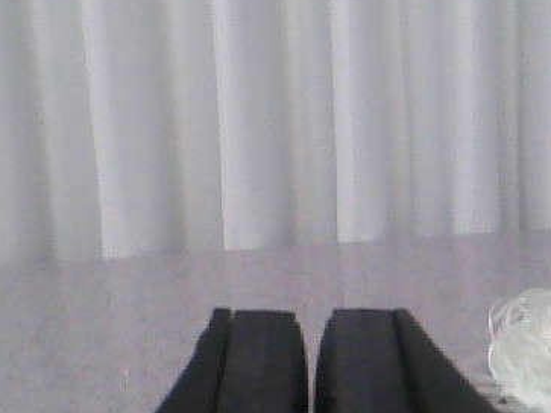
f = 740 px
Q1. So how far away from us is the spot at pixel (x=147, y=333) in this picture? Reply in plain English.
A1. Relative to the camera, the spot at pixel (x=147, y=333) sits at a depth of 58 cm.

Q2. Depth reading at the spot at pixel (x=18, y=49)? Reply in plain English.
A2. In this image, the depth of the spot at pixel (x=18, y=49) is roughly 80 cm.

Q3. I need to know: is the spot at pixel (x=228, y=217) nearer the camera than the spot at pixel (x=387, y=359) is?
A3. No

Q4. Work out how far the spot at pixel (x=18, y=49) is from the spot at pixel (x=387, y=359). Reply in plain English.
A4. As the crow flies, the spot at pixel (x=18, y=49) to the spot at pixel (x=387, y=359) is 77 cm.

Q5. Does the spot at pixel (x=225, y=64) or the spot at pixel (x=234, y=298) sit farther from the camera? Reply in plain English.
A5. Checking the spot at pixel (x=225, y=64) against the spot at pixel (x=234, y=298), the farther from the camera turns out to be the spot at pixel (x=225, y=64).

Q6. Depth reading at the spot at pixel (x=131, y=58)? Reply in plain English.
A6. The spot at pixel (x=131, y=58) lies at roughly 79 cm from the camera.

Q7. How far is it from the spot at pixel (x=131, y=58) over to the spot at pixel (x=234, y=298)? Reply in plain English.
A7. Going straight from the spot at pixel (x=131, y=58) to the spot at pixel (x=234, y=298) covers 30 cm.

